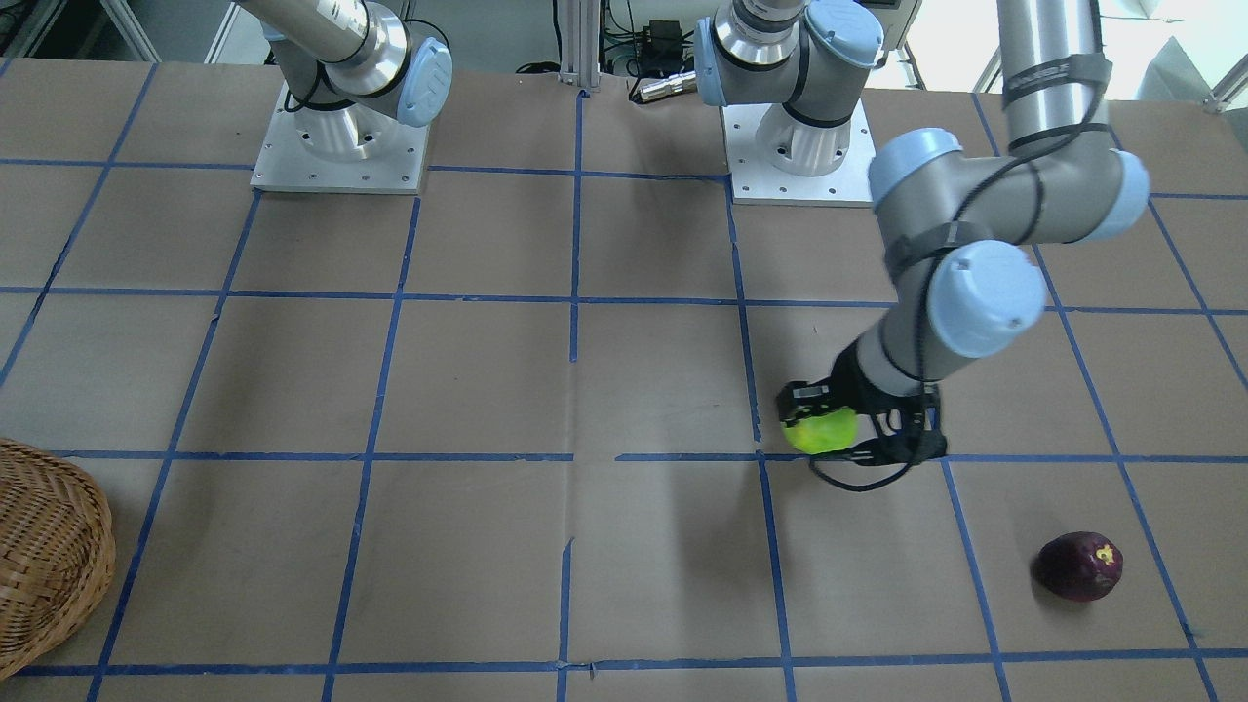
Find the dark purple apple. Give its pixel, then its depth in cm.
(1077, 565), 74.6 cm
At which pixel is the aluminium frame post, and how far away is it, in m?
(580, 65), 1.158 m
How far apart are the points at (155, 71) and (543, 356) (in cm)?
87.6
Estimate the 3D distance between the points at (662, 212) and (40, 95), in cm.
104.6
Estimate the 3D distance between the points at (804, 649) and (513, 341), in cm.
52.7
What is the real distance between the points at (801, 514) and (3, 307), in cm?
109.0
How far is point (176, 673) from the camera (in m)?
0.712
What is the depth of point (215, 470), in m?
0.825
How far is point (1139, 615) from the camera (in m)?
0.792
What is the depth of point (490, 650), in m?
0.740
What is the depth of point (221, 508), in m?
0.800
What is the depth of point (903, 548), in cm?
81.2
